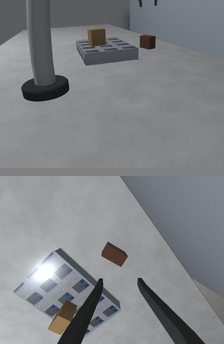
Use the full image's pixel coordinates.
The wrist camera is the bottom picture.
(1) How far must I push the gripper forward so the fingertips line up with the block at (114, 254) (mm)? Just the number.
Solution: 102
